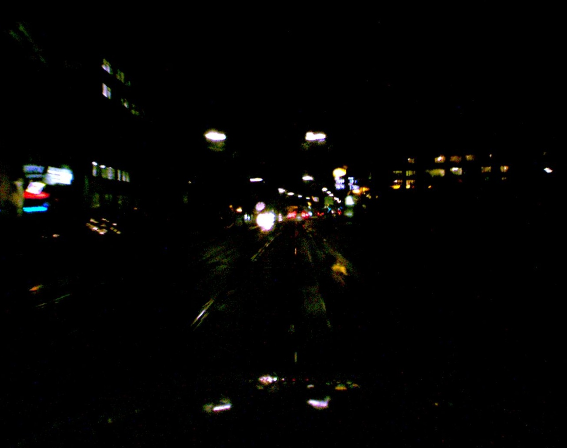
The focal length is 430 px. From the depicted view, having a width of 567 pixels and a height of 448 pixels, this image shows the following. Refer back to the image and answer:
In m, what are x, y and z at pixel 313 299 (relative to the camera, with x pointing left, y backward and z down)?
(-0.60, -7.64, 1.33)

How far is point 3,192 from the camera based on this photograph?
31.9 meters

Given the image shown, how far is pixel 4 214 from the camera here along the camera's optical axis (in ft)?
105

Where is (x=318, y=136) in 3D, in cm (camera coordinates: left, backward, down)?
(-319, -3527, -715)

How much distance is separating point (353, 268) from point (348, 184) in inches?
2223

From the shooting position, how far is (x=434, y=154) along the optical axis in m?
29.2

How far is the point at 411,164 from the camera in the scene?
101 feet

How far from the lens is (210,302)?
7.76 m

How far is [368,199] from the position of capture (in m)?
41.4

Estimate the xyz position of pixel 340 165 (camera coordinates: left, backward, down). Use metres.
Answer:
(-8.67, -60.31, -8.19)

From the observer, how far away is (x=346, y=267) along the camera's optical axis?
12.3 metres

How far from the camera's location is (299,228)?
53246 millimetres

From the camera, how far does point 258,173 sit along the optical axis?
1398 inches
